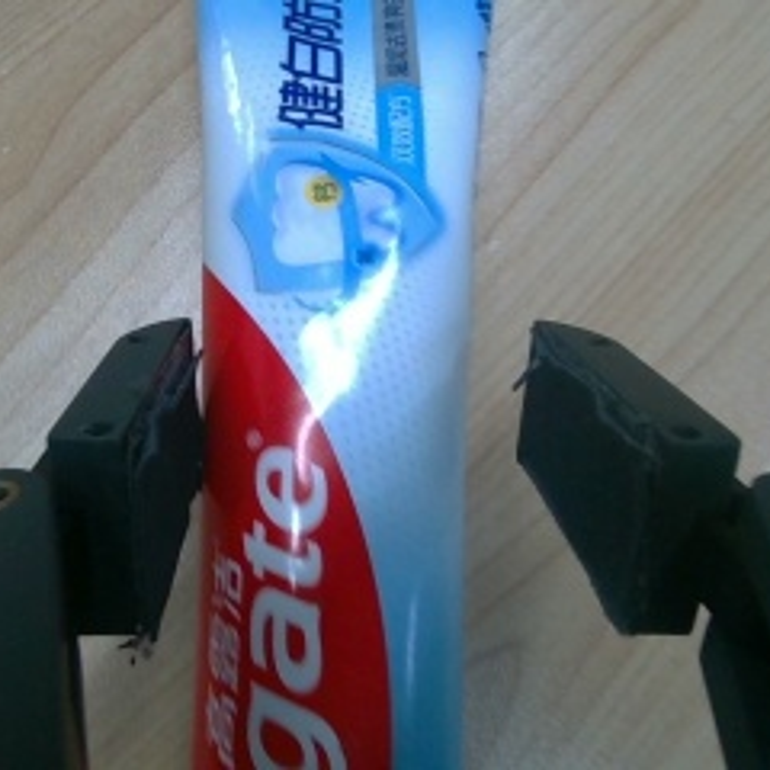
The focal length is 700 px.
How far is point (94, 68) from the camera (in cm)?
13.4
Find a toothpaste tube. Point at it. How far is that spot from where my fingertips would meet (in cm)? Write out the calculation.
Where the fingertips would meet: at (379, 397), depth ≈ 11.2 cm
Toothpaste tube: at (344, 78), depth ≈ 11.2 cm
Ahead = object depth − fingertip depth = 11.2 − 11.2 = 0.0 cm
Right of the fingertips ≈ -0.6 cm
Down from the fingertips ≈ -5.1 cm
Straight-line distance = √(ahead² + right² + down²) = √(0.0² + (-0.6)² + (-5.1)²) = 5.1 cm
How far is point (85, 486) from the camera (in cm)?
7.4
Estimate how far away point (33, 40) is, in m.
0.13
